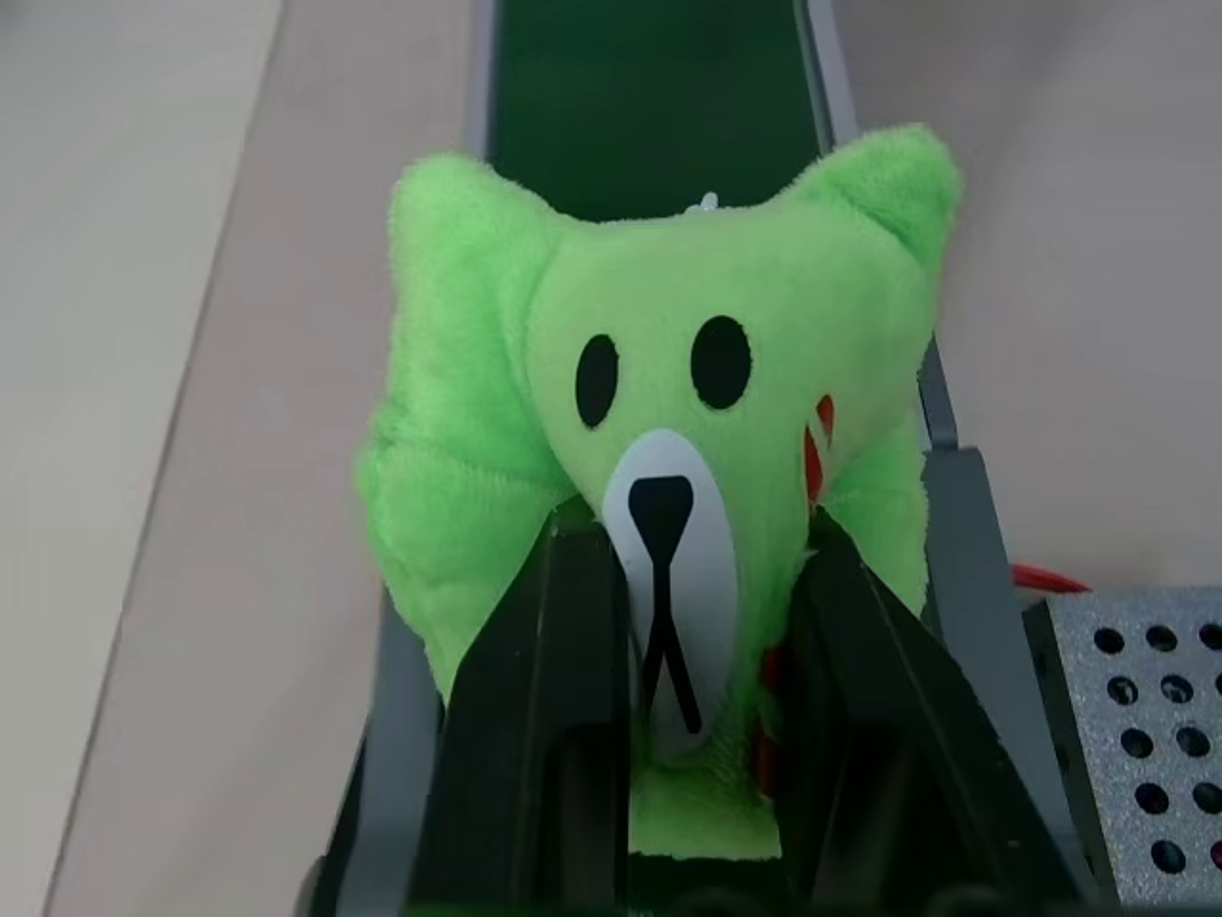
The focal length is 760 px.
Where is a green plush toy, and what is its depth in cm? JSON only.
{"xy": [701, 373], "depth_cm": 7.6}
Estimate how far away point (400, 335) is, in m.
0.11
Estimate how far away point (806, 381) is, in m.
0.08
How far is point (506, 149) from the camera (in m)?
0.18
